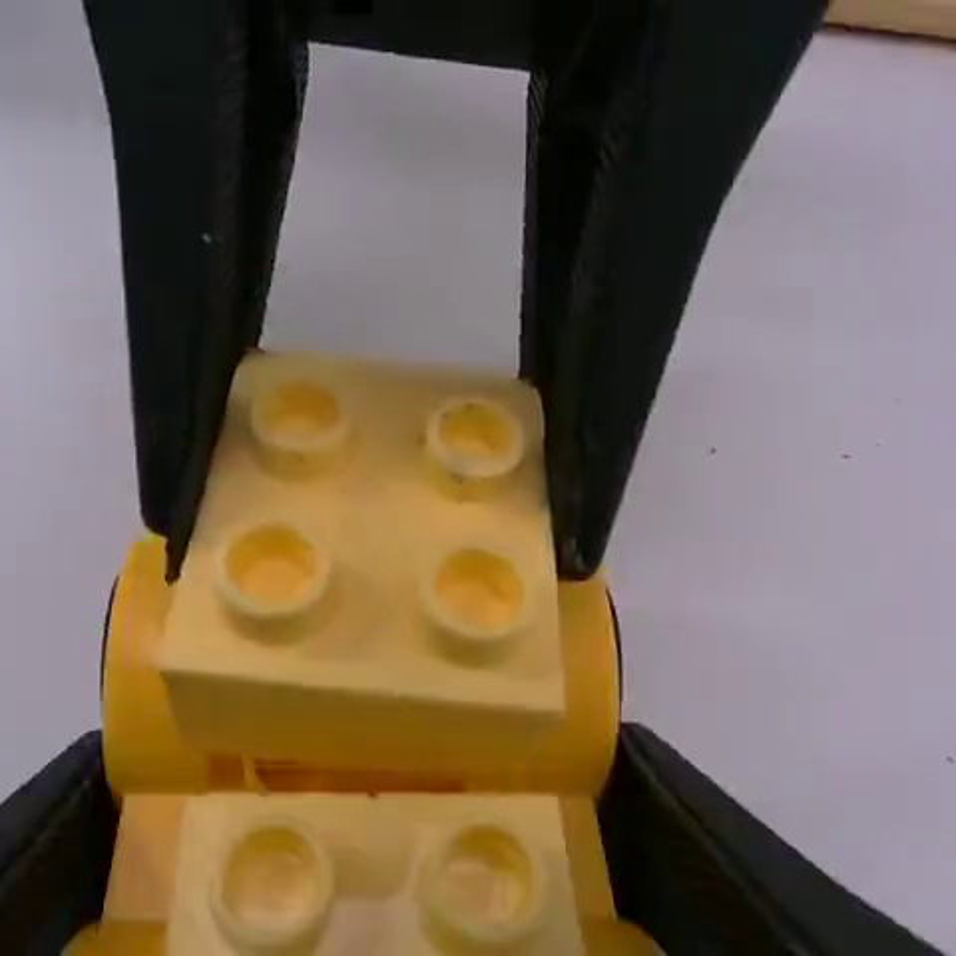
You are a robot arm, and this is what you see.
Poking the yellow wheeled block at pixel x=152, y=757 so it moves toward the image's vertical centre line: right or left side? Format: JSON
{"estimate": "left"}
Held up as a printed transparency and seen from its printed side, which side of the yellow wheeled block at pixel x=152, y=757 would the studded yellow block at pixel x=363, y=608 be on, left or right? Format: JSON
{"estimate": "right"}
